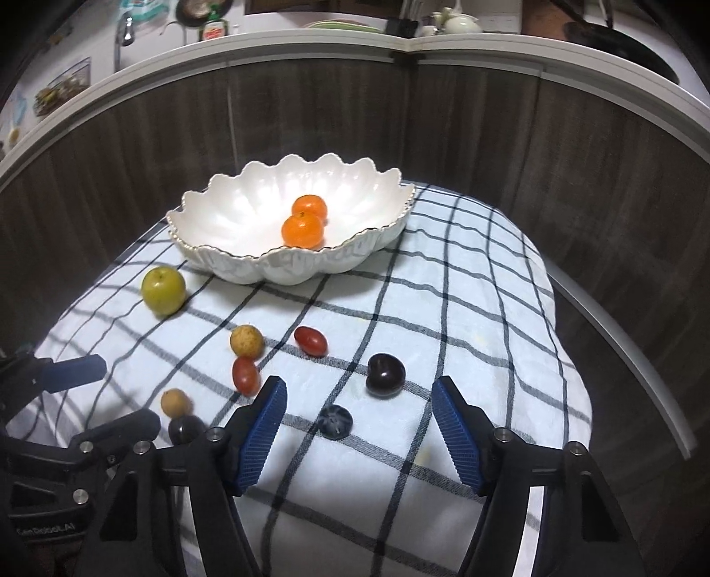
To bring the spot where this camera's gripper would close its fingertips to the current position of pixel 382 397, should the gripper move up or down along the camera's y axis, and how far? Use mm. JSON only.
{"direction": "down", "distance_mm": 24}

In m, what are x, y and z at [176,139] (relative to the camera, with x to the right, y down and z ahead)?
(-0.388, -0.358, 0.406)

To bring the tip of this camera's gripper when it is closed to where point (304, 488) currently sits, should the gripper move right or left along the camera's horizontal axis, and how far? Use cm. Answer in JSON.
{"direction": "left", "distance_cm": 3.2}

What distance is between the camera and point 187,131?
0.41 m

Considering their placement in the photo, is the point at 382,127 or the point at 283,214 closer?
the point at 283,214

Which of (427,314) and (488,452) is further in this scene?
(427,314)

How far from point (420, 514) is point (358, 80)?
753 millimetres

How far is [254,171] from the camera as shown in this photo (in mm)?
358

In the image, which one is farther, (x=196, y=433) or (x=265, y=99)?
(x=265, y=99)

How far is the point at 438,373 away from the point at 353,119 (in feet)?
2.08

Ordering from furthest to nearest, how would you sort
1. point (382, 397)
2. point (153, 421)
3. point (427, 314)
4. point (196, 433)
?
point (427, 314) → point (382, 397) → point (196, 433) → point (153, 421)

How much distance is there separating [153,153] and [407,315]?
2.011 ft

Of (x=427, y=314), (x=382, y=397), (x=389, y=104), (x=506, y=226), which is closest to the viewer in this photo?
(x=382, y=397)

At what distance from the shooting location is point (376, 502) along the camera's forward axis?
0.12 m

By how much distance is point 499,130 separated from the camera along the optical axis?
37.8 centimetres

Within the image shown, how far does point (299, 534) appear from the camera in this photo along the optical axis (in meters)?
0.11

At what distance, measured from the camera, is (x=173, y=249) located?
306 millimetres

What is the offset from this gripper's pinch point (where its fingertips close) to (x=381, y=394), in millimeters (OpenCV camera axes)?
(14, 20, 41)

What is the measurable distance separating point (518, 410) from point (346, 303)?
16.8 centimetres

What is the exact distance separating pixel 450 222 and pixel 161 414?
1.306 ft

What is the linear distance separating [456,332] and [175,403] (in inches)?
8.65

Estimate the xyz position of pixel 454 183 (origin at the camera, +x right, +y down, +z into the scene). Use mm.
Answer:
(216, -276, 545)

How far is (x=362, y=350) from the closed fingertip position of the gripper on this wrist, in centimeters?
7.7

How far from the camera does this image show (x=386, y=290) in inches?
10.05

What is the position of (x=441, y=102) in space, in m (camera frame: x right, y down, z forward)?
(0.188, -0.458, 0.468)

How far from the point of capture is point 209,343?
204 millimetres

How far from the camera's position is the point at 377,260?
11.44 inches
